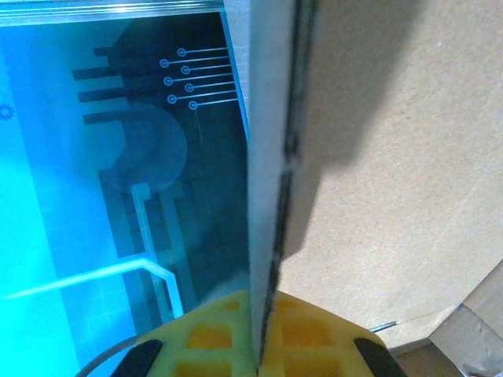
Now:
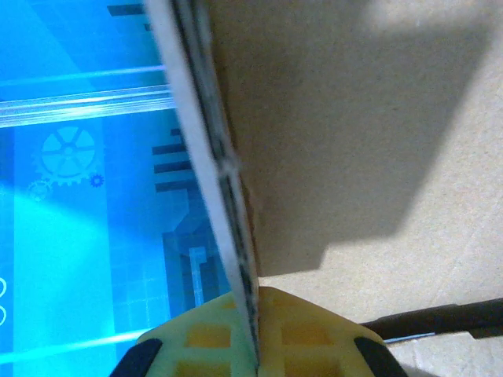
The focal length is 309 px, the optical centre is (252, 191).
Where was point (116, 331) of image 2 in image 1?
[58, 276]
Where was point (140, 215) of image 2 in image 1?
[68, 152]
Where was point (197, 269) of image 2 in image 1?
[142, 206]
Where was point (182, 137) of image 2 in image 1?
[110, 59]
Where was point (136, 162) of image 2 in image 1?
[54, 88]
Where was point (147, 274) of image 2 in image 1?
[85, 215]
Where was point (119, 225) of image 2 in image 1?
[44, 164]
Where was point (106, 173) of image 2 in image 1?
[16, 103]
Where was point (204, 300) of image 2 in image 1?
[152, 237]
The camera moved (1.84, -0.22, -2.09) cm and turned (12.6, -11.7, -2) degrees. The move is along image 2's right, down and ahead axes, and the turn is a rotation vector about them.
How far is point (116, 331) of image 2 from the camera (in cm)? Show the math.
In image 1: (58, 276)
Lens distortion: small
Without the rotation = (58, 276) rotated by (-12.6, 11.7, 2) degrees = (122, 336)
Disparity in x = 122 - 116 = 6 px, too small to triangulate
Depth by eye ≈ 60.5 cm
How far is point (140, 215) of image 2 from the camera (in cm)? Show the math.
In image 1: (68, 152)
Lens distortion: small
Without the rotation = (68, 152) rotated by (-12.6, 11.7, 2) degrees = (146, 216)
Disparity in x = 146 - 140 = 6 px, too small to triangulate
Depth by eye ≈ 65.6 cm
